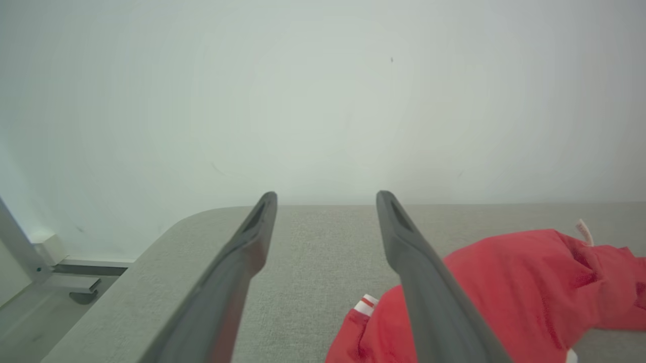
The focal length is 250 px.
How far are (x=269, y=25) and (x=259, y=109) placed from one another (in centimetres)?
15.9

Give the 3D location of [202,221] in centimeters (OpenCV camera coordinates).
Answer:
(-21.7, 5.2, 43.3)

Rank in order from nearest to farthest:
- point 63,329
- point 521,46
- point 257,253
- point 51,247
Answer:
point 257,253 < point 521,46 < point 63,329 < point 51,247

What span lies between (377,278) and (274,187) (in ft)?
1.248

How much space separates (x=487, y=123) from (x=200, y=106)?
62.2 cm

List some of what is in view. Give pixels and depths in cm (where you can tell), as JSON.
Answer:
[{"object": "floor", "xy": [31, 312]}, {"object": "garment", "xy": [504, 282], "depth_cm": 18.9}]

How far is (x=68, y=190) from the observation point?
62.5 centimetres

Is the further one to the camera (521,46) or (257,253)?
(521,46)

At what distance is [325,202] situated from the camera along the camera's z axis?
604 mm

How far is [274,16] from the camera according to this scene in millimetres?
454

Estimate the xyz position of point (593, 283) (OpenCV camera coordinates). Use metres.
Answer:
(0.199, 0.067, 0.168)

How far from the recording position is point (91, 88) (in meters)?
0.515

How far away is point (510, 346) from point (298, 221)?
0.980ft

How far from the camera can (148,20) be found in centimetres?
46.1

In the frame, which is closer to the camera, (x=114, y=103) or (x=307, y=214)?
(x=307, y=214)

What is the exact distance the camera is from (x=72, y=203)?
642mm

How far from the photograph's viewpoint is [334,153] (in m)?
0.555

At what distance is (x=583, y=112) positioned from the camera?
49.9cm
